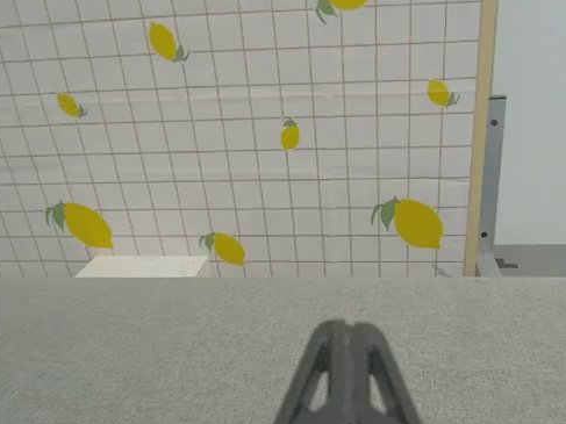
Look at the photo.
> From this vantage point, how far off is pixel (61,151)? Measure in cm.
About 103.8 cm.
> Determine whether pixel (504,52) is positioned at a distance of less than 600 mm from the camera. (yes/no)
No
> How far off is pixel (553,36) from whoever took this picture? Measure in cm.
It's about 99.0 cm away.
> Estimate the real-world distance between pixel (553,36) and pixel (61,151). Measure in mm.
It's about 867 mm.
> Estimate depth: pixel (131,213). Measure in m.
About 1.062 m from the camera.
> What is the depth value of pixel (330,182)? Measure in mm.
Pixel (330,182) sits about 966 mm away.
